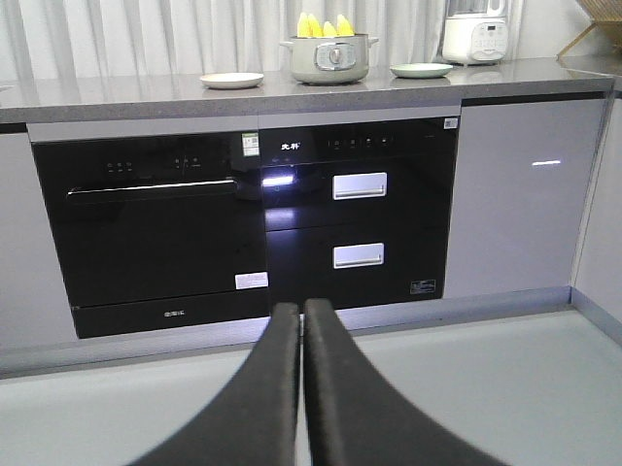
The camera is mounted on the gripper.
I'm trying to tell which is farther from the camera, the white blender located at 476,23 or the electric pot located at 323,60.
The white blender is further.

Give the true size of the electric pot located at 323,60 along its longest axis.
0.23 m or so.

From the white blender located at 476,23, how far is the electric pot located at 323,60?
roughly 0.71 m

